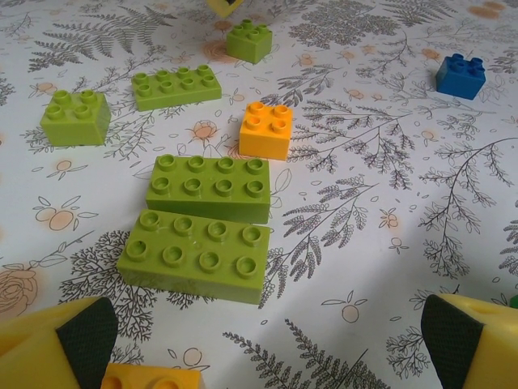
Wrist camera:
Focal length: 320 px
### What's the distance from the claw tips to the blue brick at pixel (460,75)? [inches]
10.8 in.

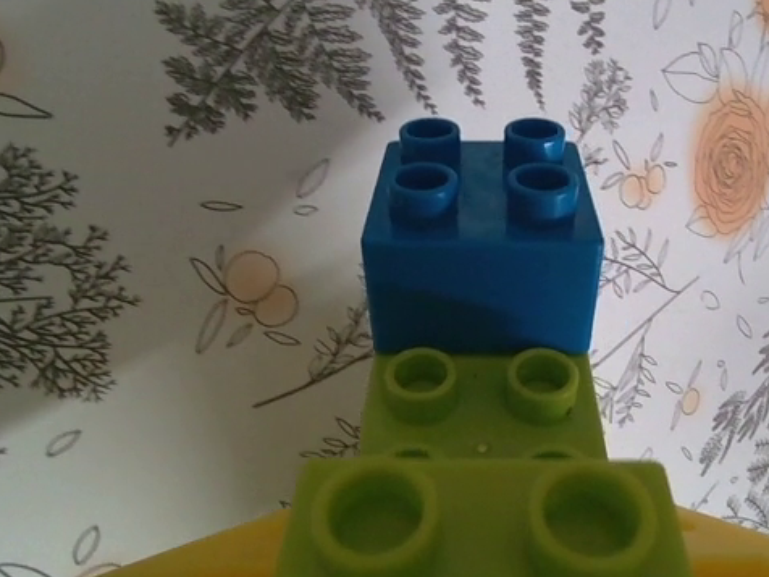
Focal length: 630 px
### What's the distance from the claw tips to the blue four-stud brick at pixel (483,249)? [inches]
1.7 in.

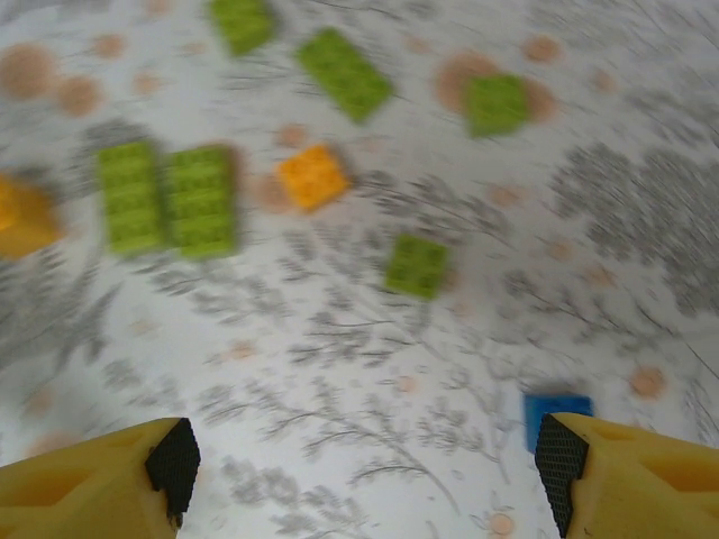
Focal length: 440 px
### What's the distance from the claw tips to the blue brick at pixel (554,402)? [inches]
7.1 in.

